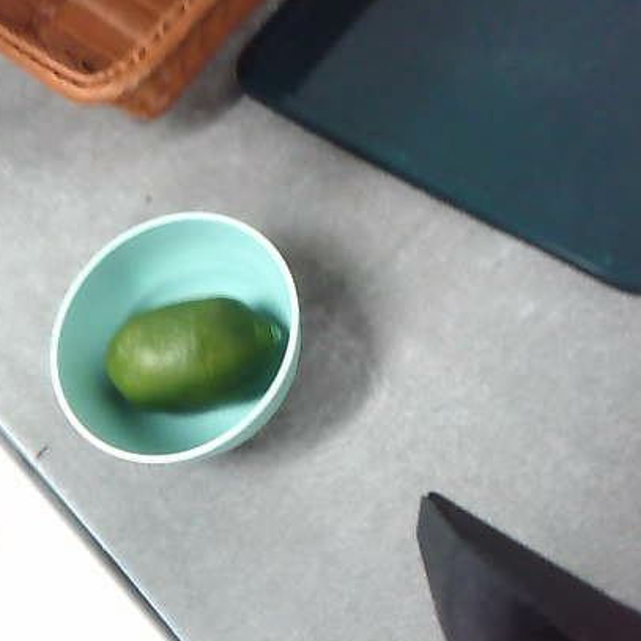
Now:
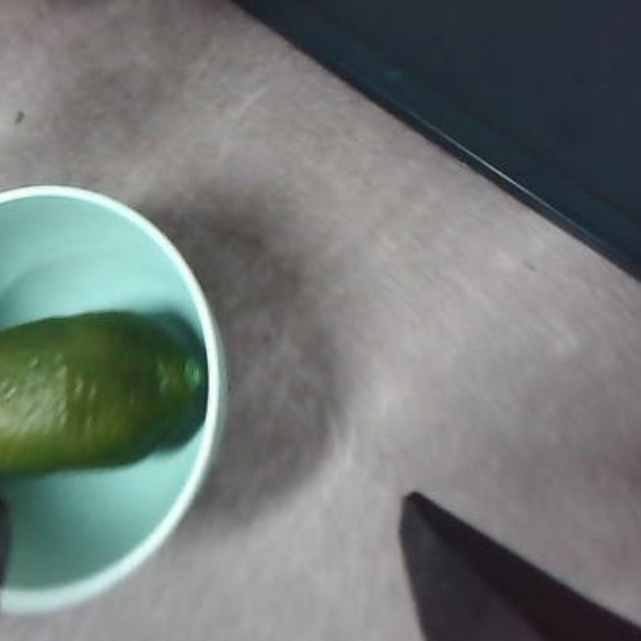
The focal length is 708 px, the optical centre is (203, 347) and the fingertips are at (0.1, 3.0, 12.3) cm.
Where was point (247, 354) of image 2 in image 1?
[309, 334]
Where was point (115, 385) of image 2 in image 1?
[227, 332]
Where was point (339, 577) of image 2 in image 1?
[381, 475]
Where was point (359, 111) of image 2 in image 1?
[382, 180]
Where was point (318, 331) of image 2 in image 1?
[359, 316]
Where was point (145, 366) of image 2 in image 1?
[247, 322]
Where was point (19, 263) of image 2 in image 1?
[156, 274]
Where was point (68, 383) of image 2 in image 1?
[196, 331]
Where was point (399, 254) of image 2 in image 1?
[412, 263]
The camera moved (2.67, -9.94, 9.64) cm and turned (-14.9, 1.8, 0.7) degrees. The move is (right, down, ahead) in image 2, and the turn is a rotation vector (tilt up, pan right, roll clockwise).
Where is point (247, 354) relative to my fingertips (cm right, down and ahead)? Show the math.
Same point in image 1: (309, 334)
Lens distortion: small
Without the rotation = (309, 334) rotated by (14.9, -1.8, -0.7) degrees = (289, 144)
Shift in y = 144 - 354 = -210 px
Pixels from centre = 144 - 347 = -203 px
Depth = (focal length * move down - pixels from centre * move ahead) / shift = (708 * (-9.94) - (-203) * 9.64) / (-210) = (-7037.52 - (-1956.92)) / (-210) = -5080.6 / (-210) = 24.2 cm
Right of the camera = (x - centre x) * depth / focal length = (247 - 203) * 24.2 / 708 = 1.5 cm
Down from the camera = (y - centre y) * depth / focal length = (354 - 347) * 24.2 / 708 = 0.2 cm
From the fingertips = (right, down, depth) - fingertips = (1.5, 0.2, 24.2) - (0.1, 3.0, 12.3) = (1.4, -2.8, 11.9) cm
Between the fingers? no
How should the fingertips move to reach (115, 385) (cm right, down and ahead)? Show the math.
Same point in image 1: (227, 332)
Lens distortion: small
Without the rotation = (227, 332) rotated by (14.9, -1.8, -0.7) degrees = (204, 142)
Shift in y = 142 - 385 = -243 px
Pixels from centre = 142 - 347 = -205 px
Depth = (focal length * move down - pixels from centre * move ahead) / shift = (708 * (-9.94) - (-205) * 9.64) / (-243) = (-7037.52 - (-1976.2)) / (-243) = -5061.32 / (-243) = 20.8 cm
Right of the camera = (x - centre x) * depth / focal length = (115 - 203) * 20.8 / 708 = -2.6 cm
Down from the camera = (y - centre y) * depth / focal length = (385 - 347) * 20.8 / 708 = 1.1 cm
From the fingertips = (right, down, depth) - fingertips = (-2.6, 1.1, 20.8) - (0.1, 3.0, 12.3) = (-2.7, -1.9, 8.5) cm
Between the fingers? no
